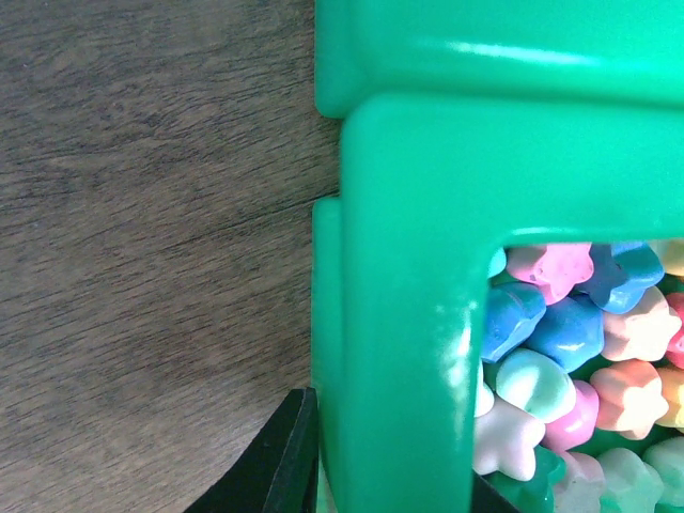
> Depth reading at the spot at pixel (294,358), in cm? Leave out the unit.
11.1
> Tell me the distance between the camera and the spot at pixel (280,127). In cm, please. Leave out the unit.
10.0
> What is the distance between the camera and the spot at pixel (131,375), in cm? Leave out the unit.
10.2
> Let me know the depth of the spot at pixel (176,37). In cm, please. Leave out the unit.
9.2
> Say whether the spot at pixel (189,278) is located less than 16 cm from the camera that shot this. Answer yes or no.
Yes
